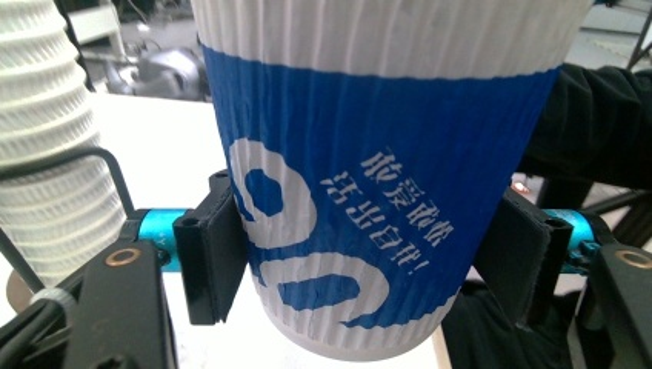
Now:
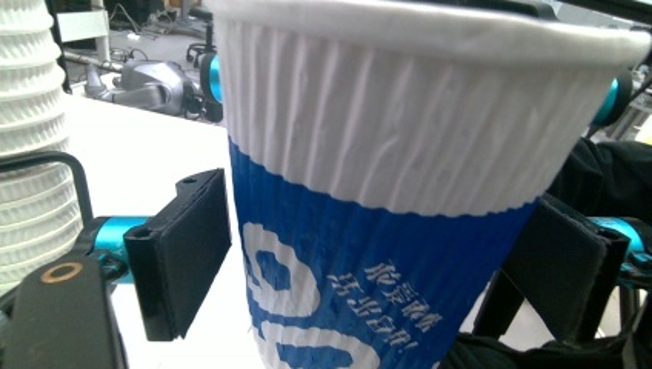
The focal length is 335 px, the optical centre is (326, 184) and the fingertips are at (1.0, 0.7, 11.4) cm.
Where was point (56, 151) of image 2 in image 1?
[90, 146]
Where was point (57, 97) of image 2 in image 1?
[83, 96]
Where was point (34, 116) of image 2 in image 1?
[65, 115]
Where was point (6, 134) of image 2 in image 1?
[44, 135]
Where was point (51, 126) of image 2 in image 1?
[82, 124]
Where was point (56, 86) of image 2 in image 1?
[79, 85]
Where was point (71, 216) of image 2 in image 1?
[113, 205]
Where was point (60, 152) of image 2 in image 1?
[94, 148]
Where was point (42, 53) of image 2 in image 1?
[61, 54]
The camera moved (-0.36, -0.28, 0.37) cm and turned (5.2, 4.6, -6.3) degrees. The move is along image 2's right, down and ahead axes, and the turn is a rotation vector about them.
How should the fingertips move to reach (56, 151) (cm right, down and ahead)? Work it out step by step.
In image 1: (90, 146)
Lens distortion: small
With the camera's turn undone = (90, 146) rotated by (-5.2, -4.6, 6.3) degrees = (54, 147)
Shift in y = 147 − 151 = -4 px, too small to triangulate
Depth by eye ≈ 18.3 cm
Right of the camera ≈ -14.9 cm
Down from the camera ≈ -1.8 cm
From the fingertips = (right, down, depth) − fingertips = (-14.9, -1.8, 18.3) − (1.0, 0.7, 11.4) = (-15.9, -2.5, 6.9) cm
Would closing now pinch that exact spot? no
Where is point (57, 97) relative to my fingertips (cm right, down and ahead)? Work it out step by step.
In image 1: (83, 96)
Lens distortion: small
With the camera's turn undone = (83, 96) rotated by (-5.2, -4.6, 6.3) degrees = (56, 95)
Shift in y = 95 − 97 = -2 px, too small to triangulate
Depth by eye ≈ 18.2 cm
Right of the camera ≈ -14.8 cm
Down from the camera ≈ -4.8 cm
From the fingertips = (right, down, depth) − fingertips = (-14.8, -4.8, 18.2) − (1.0, 0.7, 11.4) = (-15.8, -5.5, 6.8) cm
Would closing now pinch that exact spot? no
